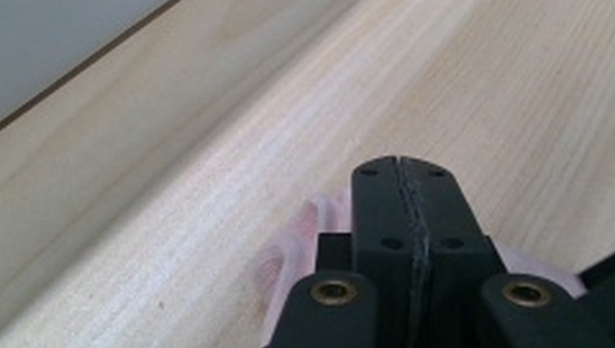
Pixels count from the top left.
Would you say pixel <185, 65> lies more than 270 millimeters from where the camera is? No.
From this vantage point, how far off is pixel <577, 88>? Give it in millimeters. 167
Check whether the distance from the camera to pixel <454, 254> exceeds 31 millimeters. Yes.
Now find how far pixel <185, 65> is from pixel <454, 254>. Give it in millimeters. 119
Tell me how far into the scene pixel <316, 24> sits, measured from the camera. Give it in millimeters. 174
